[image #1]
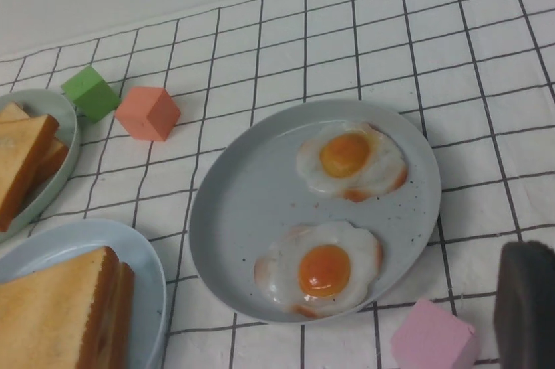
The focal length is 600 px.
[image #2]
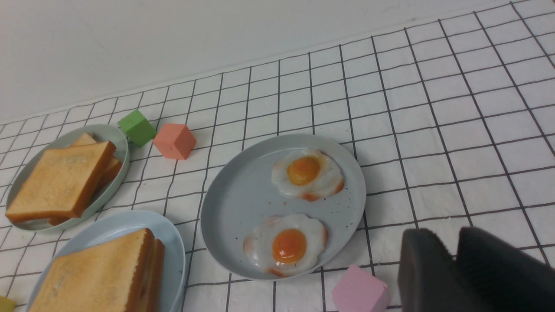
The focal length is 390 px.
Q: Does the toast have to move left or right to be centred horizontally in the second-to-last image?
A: right
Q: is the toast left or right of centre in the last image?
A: left
